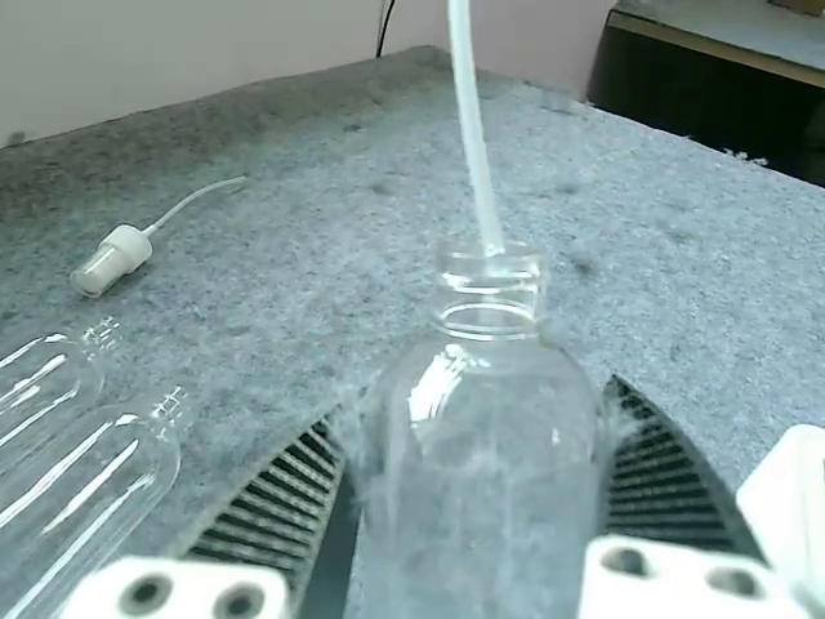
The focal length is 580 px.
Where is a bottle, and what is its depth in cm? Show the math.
Location: (480, 464)
Opposite edges: (363, 433), (602, 429)
Size in pixels = sqrt((602 - 363)^2 + (433 - 429)^2) = 239 px
True size ≈ 4.6 cm
Distance = focal length * true size / size in pixels = 580 * 4.6 / 239 = 11.2 cm
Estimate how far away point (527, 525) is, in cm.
10.4
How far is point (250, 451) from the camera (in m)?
0.242
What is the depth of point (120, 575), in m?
0.075
